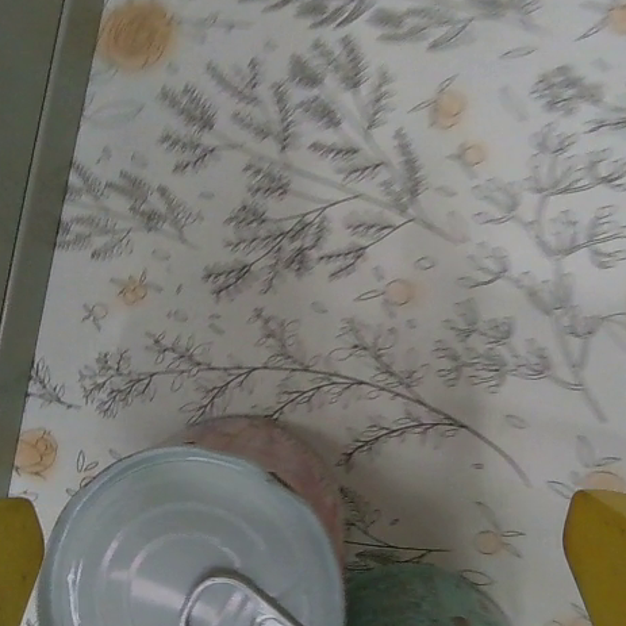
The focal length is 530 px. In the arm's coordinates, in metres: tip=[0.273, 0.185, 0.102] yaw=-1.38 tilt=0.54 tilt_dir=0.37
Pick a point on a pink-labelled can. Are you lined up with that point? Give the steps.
Pink-labelled can: pixel (192, 557)
Going straight down, the gripper lands at: (329, 447)
Error right in the picture: about -0.030 m
Error up in the picture: about -0.017 m
Picture right, in the arm's axes = (cos(yaw), sin(yaw)) = (cos(-1.38), sin(-1.38)) = (0.190, -0.982)
Picture up, in the arm's axes = (-sin(yaw), cos(yaw)) = (0.982, 0.190)
Move = error right * picture right + error up * picture up = -0.030 * (0.190, -0.982) + (-0.017) * (0.982, 0.190) = (-0.022, 0.026) m
New position = tip + move = (0.273, 0.185) + (-0.022, 0.026) = (0.251, 0.211) m
Length of the move = sqrt((-0.022)^2 + 0.026^2) = 0.034 m
Lined up (within 0.02 m)? 0.034 >= 0.02, so no
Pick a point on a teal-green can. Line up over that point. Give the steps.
Teal-green can: pixel (422, 607)
Going straight down, the gripper lands at: (329, 447)
Error right in the picture: about 0.027 m
Error up in the picture: about -0.041 m
Picture right, in the arm's axes = (cos(yaw), sin(yaw)) = (cos(-1.38), sin(-1.38)) = (0.190, -0.982)
Picture up, in the arm's axes = (-sin(yaw), cos(yaw)) = (0.982, 0.190)
Move = error right * picture right + error up * picture up = 0.027 * (0.190, -0.982) + (-0.041) * (0.982, 0.190) = (-0.035, -0.034) m
New position = tip + move = (0.273, 0.185) + (-0.035, -0.034) = (0.238, 0.151) m
Length of the move = sqrt((-0.035)^2 + (-0.034)^2) = 0.049 m
Already lined up (within 0.02 m)? 0.049 >= 0.02, so no
